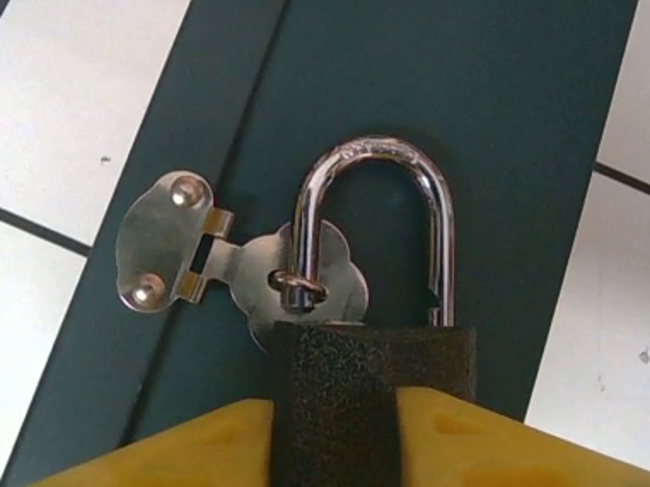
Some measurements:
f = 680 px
**From the camera's perspective, is 'to the right of the hasp @ [222, 262]' a wrong description of where the padlock @ [371, 407] is?**
no

**Suppose the image is mirrored so that its top and bottom trade places. Is the hasp @ [222, 262] then on the right or left side?**
left

**Starting a slow downward pan at the top of the picture, which would a viewer see before the other: the padlock @ [371, 407] or the hasp @ [222, 262]?**
the hasp

